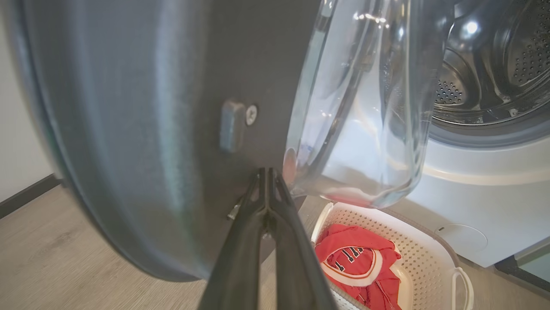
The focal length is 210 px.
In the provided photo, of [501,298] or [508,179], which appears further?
[501,298]

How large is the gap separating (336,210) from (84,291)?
633 mm

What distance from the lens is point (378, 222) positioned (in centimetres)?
53.0

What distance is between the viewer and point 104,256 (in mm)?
533

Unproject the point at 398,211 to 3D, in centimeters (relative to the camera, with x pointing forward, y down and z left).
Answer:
(59.5, 18.0, -35.5)

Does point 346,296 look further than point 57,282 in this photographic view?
No

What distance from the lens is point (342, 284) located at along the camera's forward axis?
0.451 meters

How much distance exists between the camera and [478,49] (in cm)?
59.6

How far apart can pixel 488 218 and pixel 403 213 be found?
18.2cm

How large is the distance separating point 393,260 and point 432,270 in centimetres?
8.6

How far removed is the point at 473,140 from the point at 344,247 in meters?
0.350

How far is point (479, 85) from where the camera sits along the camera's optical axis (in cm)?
63.4

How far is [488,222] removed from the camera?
466 millimetres

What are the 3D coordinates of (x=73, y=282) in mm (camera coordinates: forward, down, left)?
(480, 324, 478)

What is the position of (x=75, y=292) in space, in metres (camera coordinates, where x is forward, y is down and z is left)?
(0.465, 0.338, 0.461)

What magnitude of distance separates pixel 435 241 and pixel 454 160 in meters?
0.186

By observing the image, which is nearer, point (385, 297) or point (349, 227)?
point (385, 297)

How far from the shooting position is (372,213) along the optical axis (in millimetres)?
524

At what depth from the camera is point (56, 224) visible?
1.901 ft

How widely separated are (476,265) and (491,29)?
2.173ft

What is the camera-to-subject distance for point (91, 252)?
537mm
